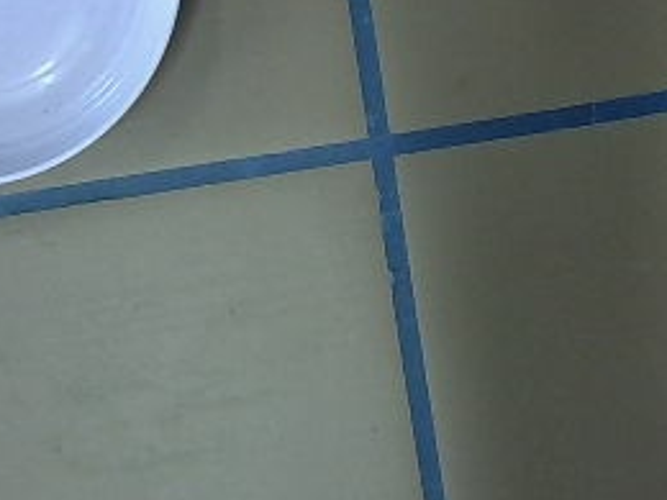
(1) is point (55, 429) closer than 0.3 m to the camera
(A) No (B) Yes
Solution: A
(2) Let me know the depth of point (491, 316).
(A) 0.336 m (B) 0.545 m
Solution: B
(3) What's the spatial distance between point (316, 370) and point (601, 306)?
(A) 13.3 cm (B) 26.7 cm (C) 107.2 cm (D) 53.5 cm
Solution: A
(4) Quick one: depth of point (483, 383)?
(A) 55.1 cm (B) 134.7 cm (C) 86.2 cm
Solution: A
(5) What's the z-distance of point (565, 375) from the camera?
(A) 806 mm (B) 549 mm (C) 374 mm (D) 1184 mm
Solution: B
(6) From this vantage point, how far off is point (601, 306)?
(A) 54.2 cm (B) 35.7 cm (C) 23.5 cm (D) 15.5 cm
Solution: A
